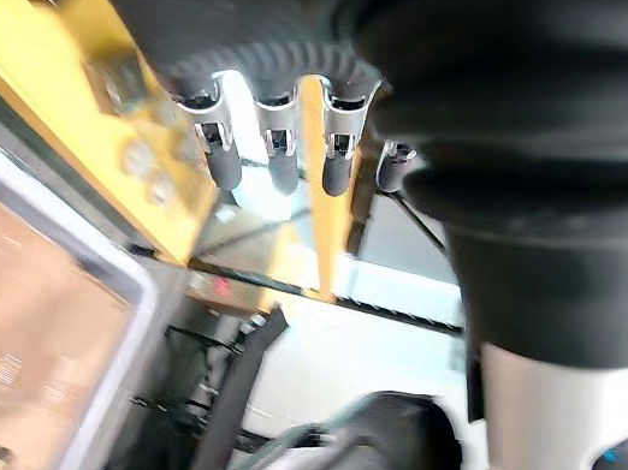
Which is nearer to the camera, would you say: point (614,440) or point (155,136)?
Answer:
Point (614,440)
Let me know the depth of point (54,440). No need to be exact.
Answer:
367 mm
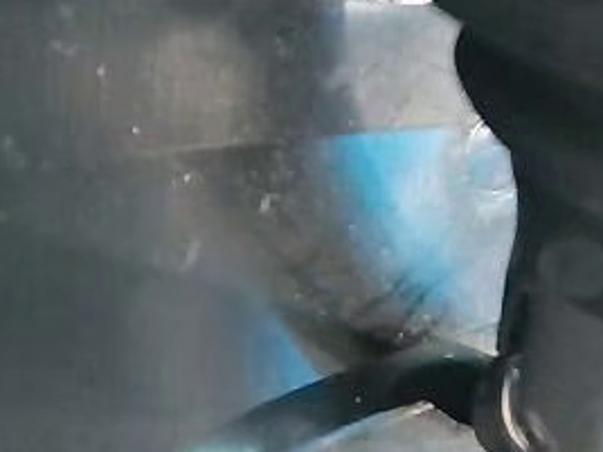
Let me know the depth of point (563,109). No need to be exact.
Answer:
74 mm
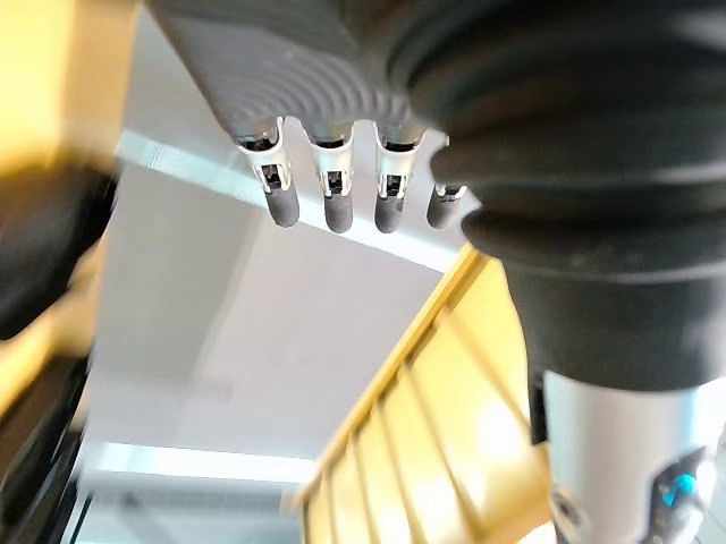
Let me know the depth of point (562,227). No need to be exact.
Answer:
54 mm
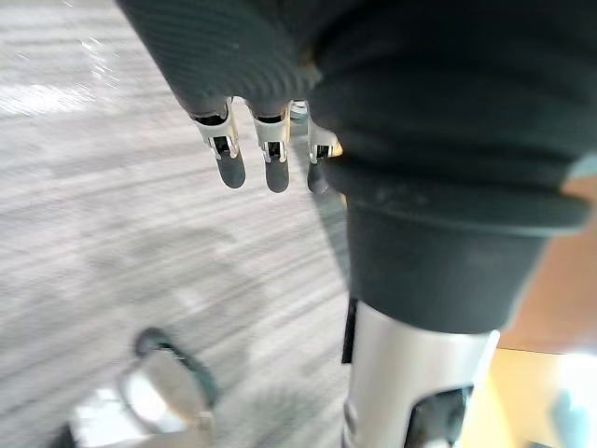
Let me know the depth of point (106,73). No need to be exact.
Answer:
527 mm
